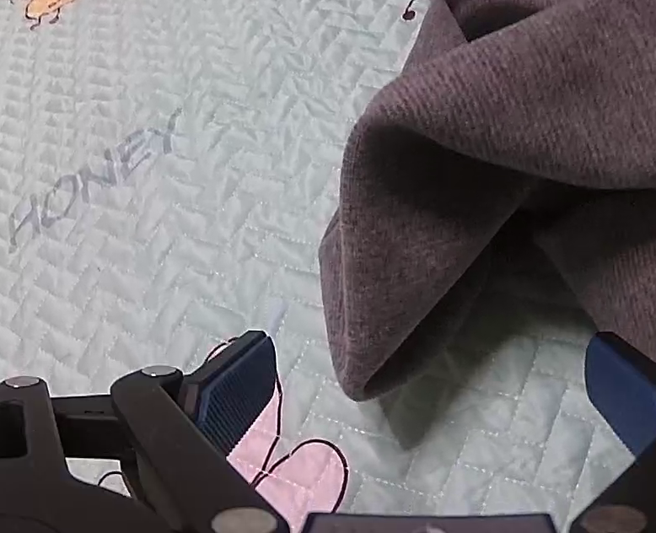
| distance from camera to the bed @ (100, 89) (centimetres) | 41.2 |
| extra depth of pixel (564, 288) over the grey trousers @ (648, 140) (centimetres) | 8.9 |
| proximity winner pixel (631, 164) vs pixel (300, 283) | pixel (631, 164) |
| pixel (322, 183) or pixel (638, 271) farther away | pixel (322, 183) |
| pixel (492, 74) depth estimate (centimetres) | 15.5 |
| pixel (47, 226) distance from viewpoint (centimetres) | 35.0 |
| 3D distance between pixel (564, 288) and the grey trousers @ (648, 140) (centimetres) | 9.9 |
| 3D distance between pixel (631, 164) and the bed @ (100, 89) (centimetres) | 36.7 |
